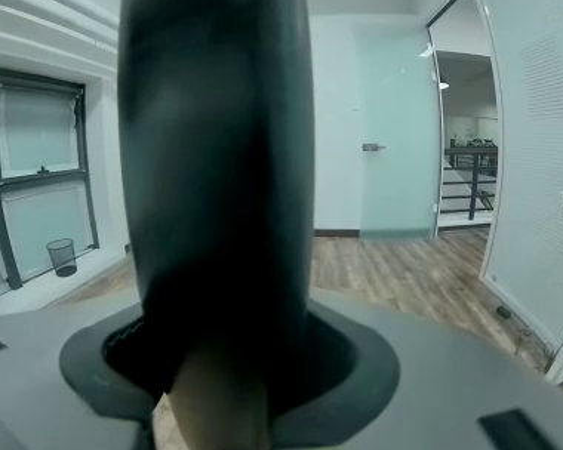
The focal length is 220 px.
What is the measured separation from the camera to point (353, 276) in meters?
1.917

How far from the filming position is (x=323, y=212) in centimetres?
257.8

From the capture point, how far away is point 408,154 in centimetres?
225.3

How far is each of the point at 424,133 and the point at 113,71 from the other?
10.696 feet

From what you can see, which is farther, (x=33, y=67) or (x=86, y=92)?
(x=86, y=92)

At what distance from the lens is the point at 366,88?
2.062 metres

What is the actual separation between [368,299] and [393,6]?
116.94 inches

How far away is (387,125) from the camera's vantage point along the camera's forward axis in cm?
217.3

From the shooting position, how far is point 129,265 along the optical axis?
1.879 metres

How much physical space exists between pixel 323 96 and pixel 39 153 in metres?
2.822

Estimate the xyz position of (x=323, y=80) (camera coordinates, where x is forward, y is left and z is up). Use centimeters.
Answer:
(207.9, -51.3, 147.9)

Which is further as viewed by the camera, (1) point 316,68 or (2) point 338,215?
(2) point 338,215

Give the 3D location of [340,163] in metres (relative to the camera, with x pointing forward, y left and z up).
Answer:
(2.367, -0.641, 0.633)

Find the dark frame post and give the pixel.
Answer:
(212, 89)

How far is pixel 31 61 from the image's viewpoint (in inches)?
26.92

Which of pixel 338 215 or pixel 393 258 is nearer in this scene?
pixel 393 258

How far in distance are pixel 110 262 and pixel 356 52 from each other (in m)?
3.332

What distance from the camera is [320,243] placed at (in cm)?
253.4
